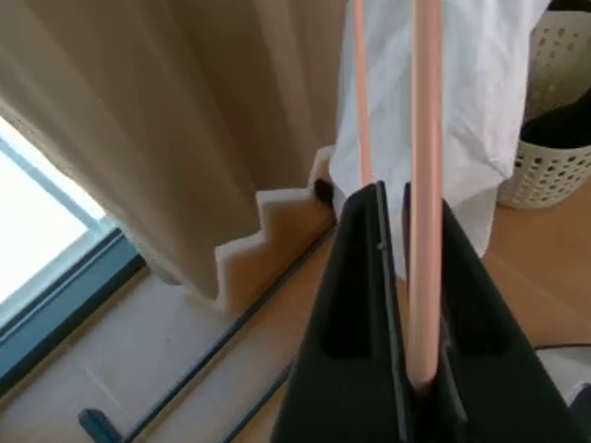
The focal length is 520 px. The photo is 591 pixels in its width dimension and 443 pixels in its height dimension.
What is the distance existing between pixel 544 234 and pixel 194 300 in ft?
2.88

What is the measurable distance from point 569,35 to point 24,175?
4.290 feet

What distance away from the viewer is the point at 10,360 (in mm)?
1270

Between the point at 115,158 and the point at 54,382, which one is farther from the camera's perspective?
the point at 54,382

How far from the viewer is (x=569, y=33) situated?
119.1cm

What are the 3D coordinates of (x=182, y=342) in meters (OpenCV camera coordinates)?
(-0.263, 0.289, 1.257)

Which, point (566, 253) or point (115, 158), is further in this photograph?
point (566, 253)

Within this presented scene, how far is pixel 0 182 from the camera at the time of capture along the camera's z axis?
1.17 meters

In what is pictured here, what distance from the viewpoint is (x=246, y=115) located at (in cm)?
107.5

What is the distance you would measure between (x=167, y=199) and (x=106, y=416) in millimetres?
539

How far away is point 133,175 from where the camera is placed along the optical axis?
36.77 inches

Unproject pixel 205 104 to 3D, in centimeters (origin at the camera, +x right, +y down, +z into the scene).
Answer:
(-15.9, -21.1, 96.1)

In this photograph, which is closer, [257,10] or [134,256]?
[257,10]

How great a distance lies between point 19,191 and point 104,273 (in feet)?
0.87

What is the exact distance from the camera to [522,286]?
3.804ft

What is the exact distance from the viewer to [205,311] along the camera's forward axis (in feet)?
4.21

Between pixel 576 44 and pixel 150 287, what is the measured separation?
4.011ft

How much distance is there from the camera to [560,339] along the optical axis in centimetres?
108.9

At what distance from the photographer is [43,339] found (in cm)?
127.8

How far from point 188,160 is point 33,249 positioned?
571mm

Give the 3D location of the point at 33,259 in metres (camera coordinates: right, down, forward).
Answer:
(-0.631, 0.093, 1.335)
